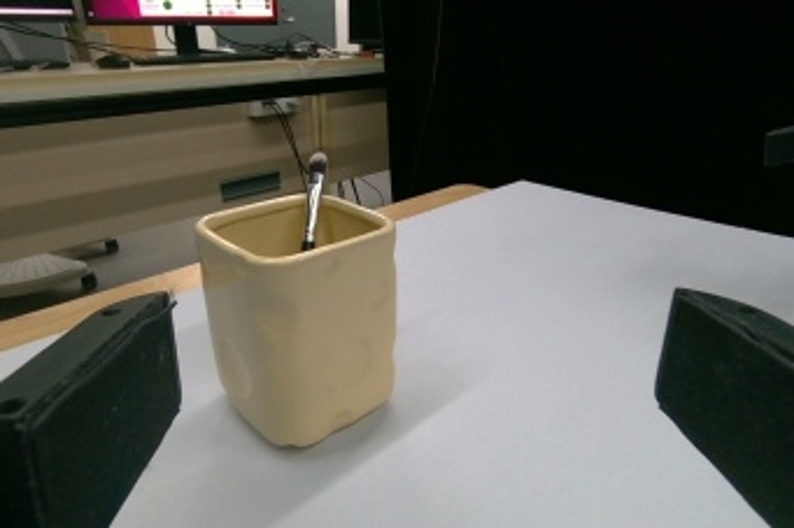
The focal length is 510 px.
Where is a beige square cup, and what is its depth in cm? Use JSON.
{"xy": [299, 305], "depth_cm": 21.8}
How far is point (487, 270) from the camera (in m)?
0.451
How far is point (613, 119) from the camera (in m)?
1.242
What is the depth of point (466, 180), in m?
1.722
